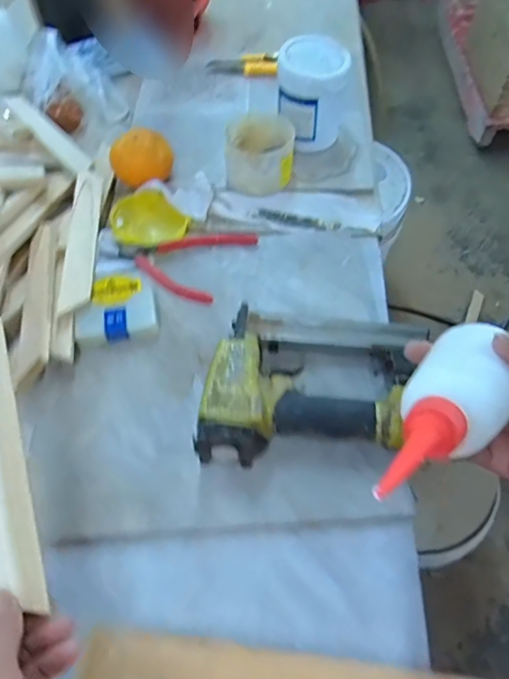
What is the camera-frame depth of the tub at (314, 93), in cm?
58.3
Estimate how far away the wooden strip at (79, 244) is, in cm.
49.4
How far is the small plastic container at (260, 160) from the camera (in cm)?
56.4
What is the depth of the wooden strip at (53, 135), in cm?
58.1
